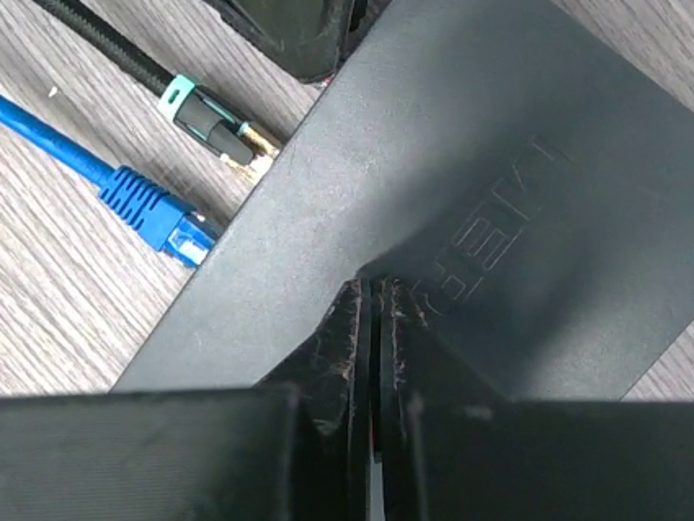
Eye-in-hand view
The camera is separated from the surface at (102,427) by 3.5 cm.
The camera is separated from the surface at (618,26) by 15.4 cm.
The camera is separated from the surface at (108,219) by 18.8 cm.
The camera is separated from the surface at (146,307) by 19.2 cm.
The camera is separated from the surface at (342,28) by 13.5 cm.
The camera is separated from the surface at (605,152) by 13.7 cm.
